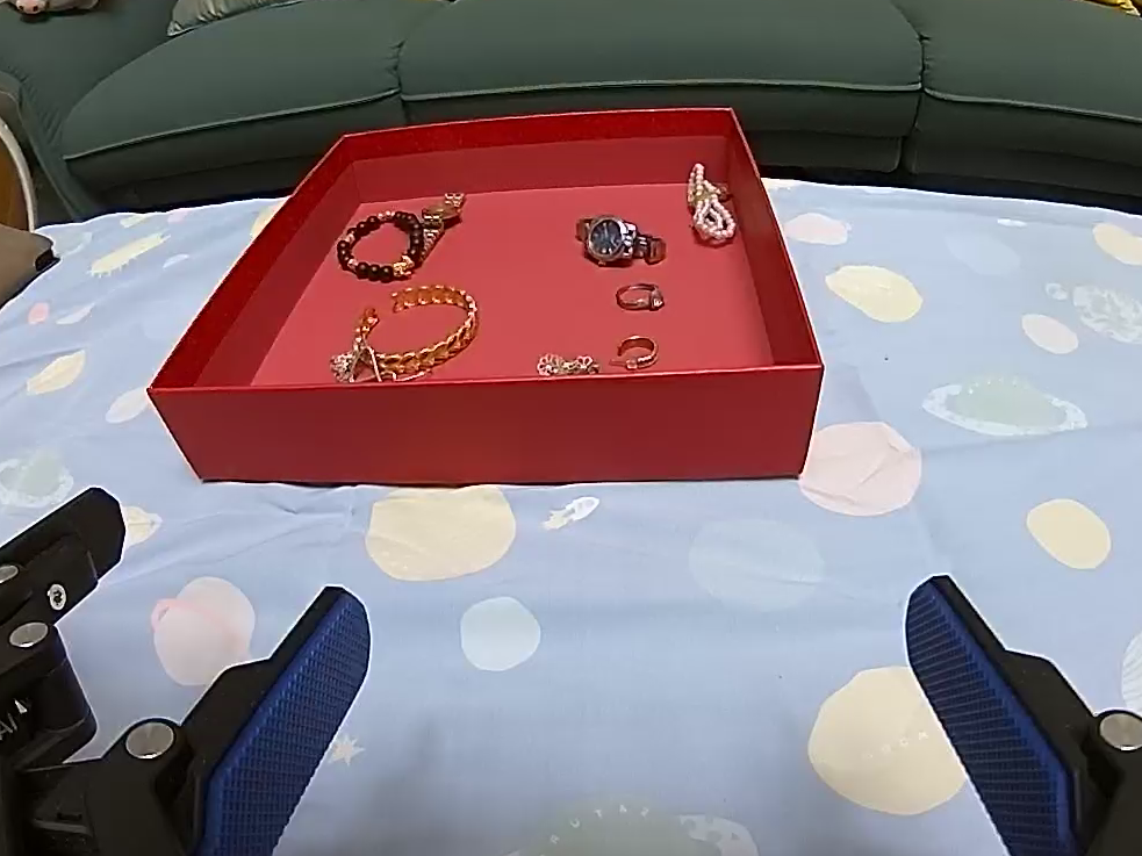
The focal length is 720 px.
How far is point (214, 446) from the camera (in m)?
0.239
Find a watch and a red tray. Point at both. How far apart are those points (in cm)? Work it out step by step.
Watch: pixel (613, 235), depth: about 35.2 cm
Red tray: pixel (492, 431), depth: about 23.2 cm
Difference across the image: about 9.7 cm
Depth difference = 35.2 - 23.2 = 12.0 cm
Straight-line distance = sqrt(difference across the image^2 + depth difference^2) = sqrt(9.7^2 + 12.0^2) = 15.4 cm
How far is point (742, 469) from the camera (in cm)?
24.4
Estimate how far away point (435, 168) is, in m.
0.413
